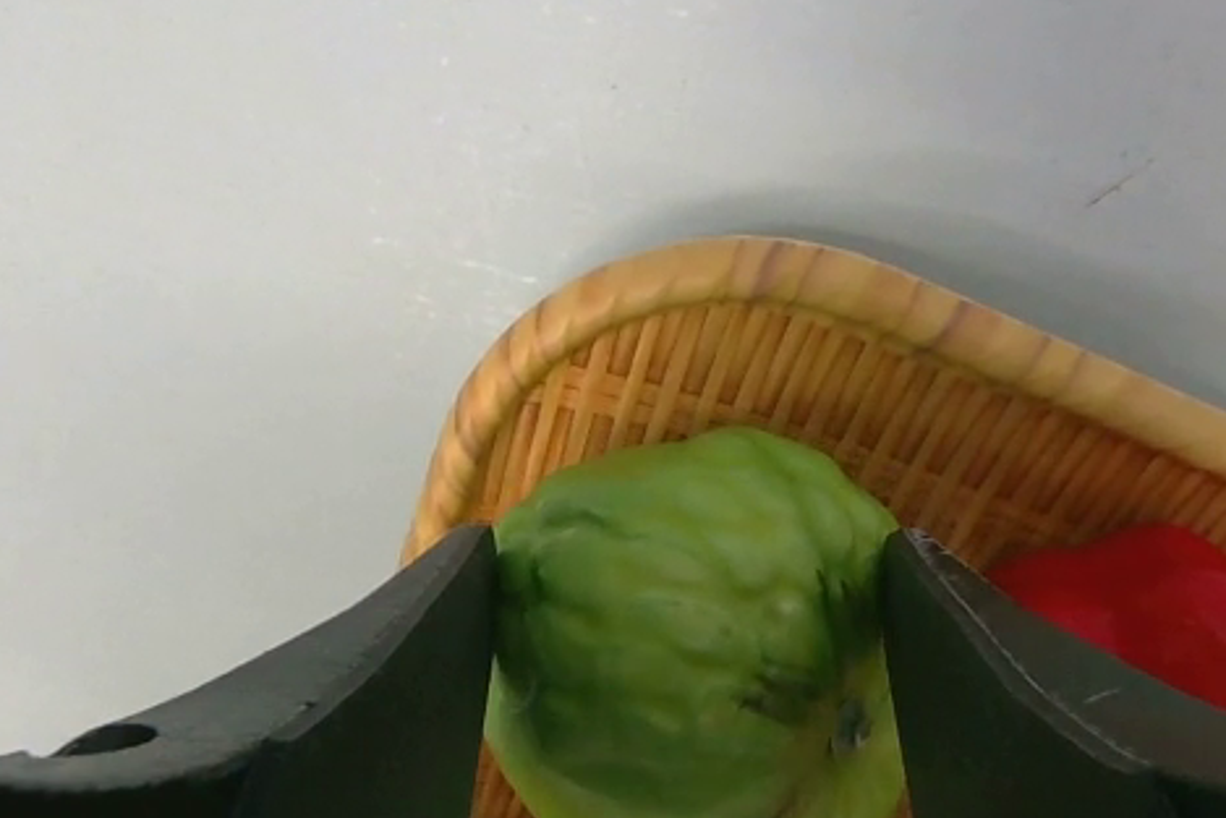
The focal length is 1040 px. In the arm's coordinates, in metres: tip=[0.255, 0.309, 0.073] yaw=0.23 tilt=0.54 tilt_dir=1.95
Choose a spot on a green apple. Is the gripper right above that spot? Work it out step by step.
Green apple: pixel (688, 672)
Where the gripper would land: (678, 529)
Offset right in the image ≈ 0.003 m
Offset up in the image ≈ -0.010 m
Image right, in the arm's axes = (cos(yaw), sin(yaw)) = (cos(0.23), sin(0.23)) = (0.974, 0.228)
Image up, in the arm's axes = (-sin(yaw), cos(yaw)) = (-0.228, 0.974)
Move = offset right × image right + offset up × image up = 0.003 × (0.974, 0.228) + (-0.010) × (-0.228, 0.974) = (0.005, -0.009) m
New position = tip + move = (0.255, 0.309) + (0.005, -0.009) = (0.260, 0.300) m
Distance to move = √(0.005² + (-0.009)²) = 0.010 m
Lined up (within 0.02 m)? 0.010 < 0.02, so yes
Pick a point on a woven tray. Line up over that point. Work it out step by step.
Woven tray: pixel (897, 307)
Where the gripper would land: (678, 529)
Offset right in the image ≈ 0.032 m
Offset up in the image ≈ 0.025 m
Image right, in the arm's axes = (cos(yaw), sin(yaw)) = (cos(0.23), sin(0.23)) = (0.974, 0.228)
Image up, in the arm's axes = (-sin(yaw), cos(yaw)) = (-0.228, 0.974)
Move = offset right × image right + offset up × image up = 0.032 × (0.974, 0.228) + 0.025 × (-0.228, 0.974) = (0.025, 0.032) m
New position = tip + move = (0.255, 0.309) + (0.025, 0.032) = (0.280, 0.341) m
Distance to move = √(0.025² + 0.032²) = 0.041 m
Lined up before moving (within 0.02 m)? 0.041 ≥ 0.02, so no
